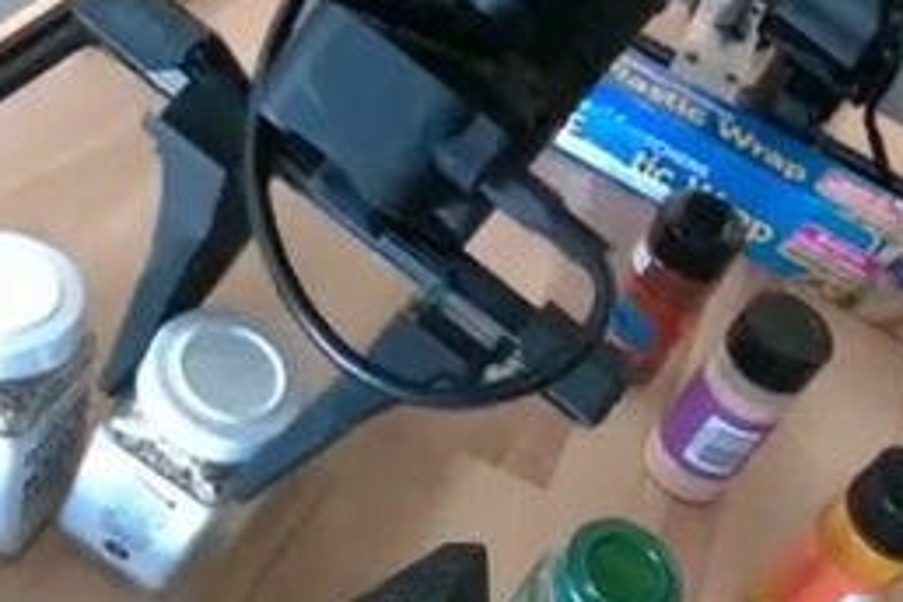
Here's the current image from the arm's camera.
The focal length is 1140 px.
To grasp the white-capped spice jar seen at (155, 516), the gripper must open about 3.9 cm.
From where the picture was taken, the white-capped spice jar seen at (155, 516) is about 34.3 cm away.
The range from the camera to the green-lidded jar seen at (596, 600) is 37.9 cm.
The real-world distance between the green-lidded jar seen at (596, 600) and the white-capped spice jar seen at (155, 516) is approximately 14.2 cm.
